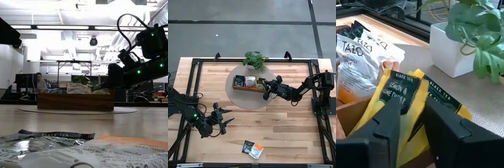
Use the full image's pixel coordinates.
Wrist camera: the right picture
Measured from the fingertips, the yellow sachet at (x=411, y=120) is 0.014 metres away.
